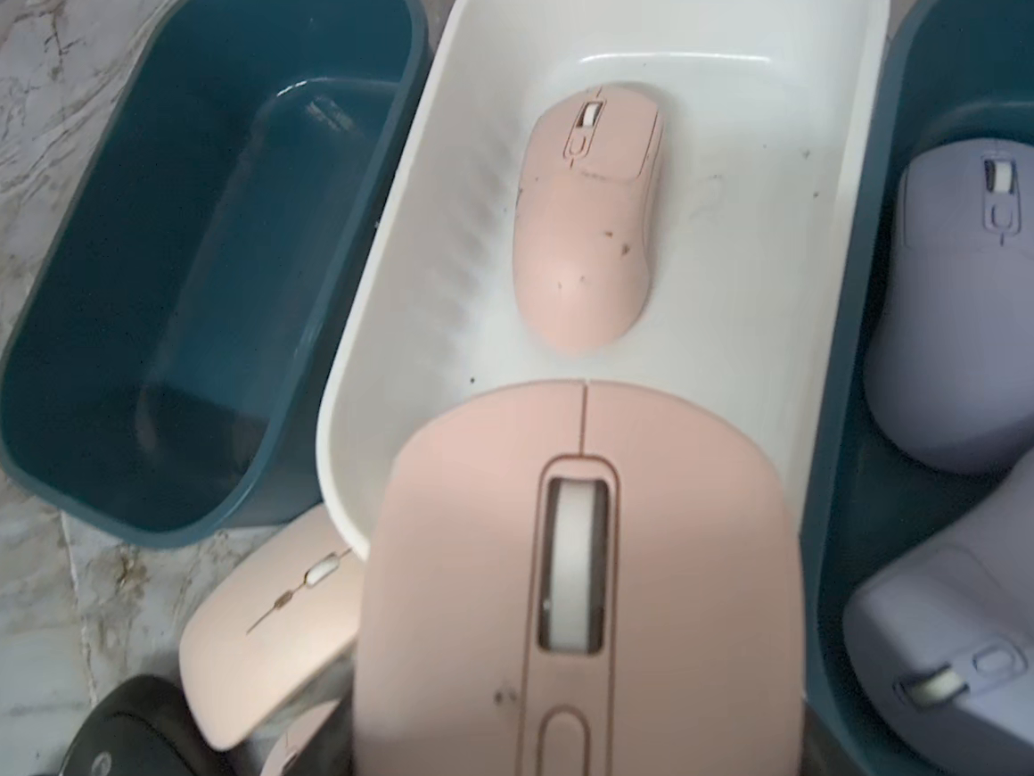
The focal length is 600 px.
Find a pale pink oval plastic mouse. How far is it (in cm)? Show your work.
Pixel: (594, 153)
Edges: (574, 353), (596, 87)
Apparent size = sqrt((596 - 574)^2 + (353 - 87)^2) = 267 px
Actual size: about 10.6 cm
Depth = focal length * actual size / apparent size = 600 * 10.6 / 267 = 23.8 cm
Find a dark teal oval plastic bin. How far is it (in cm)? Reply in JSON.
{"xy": [177, 332], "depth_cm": 31.7}
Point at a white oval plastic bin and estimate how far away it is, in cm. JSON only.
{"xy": [712, 1], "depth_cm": 24.0}
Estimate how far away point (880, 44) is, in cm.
18.8
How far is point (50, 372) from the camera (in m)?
0.277
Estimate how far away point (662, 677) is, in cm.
6.8
